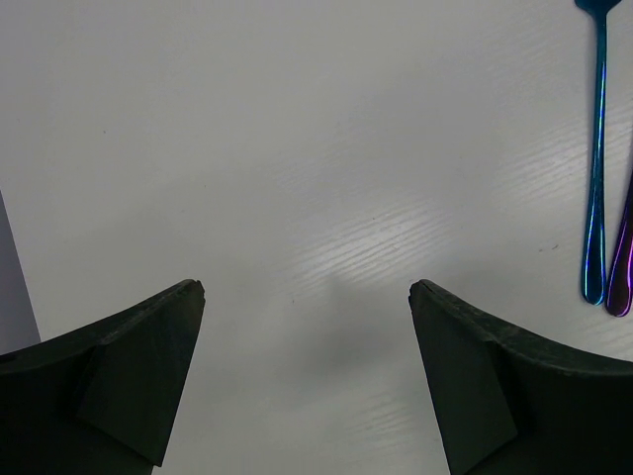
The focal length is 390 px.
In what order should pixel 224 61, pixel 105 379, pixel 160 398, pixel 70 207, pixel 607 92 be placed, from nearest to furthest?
pixel 105 379 → pixel 160 398 → pixel 607 92 → pixel 224 61 → pixel 70 207

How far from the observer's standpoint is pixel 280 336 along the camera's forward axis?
24.8cm

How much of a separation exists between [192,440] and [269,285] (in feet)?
0.40

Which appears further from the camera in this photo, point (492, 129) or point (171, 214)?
point (171, 214)

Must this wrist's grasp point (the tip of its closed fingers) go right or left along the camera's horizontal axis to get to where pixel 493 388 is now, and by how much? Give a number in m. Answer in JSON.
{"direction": "right", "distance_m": 0.041}

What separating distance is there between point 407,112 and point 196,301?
16.7cm

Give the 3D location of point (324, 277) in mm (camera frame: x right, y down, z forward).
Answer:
(3, 21, 242)

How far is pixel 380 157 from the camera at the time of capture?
9.31 inches

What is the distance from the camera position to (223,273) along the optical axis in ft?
0.86

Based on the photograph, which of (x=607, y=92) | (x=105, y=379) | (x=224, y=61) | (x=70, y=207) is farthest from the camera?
(x=70, y=207)

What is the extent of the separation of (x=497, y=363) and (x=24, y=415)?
8.4 cm

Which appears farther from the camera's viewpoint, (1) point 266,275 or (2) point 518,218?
(1) point 266,275

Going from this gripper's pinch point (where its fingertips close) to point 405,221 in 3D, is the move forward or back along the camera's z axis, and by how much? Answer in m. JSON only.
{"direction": "forward", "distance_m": 0.081}

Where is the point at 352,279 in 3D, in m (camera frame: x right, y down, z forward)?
(0.020, 0.022, 0.237)

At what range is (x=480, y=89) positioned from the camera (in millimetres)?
223

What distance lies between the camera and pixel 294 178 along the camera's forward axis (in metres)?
0.25

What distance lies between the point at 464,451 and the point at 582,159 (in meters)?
0.18

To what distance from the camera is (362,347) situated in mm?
233

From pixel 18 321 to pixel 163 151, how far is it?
0.19 meters

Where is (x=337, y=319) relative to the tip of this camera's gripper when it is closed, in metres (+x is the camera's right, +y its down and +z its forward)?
(0.017, 0.031, 0.089)

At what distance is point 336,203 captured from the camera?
0.24 metres

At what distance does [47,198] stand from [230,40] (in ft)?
0.63

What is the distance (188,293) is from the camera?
13.6cm

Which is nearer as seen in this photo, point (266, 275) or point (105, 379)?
point (105, 379)

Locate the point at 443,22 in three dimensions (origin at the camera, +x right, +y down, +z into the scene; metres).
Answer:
(0.075, -0.133, 0.230)

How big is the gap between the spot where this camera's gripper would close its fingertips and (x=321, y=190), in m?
0.11

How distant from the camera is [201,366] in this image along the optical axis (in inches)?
10.31
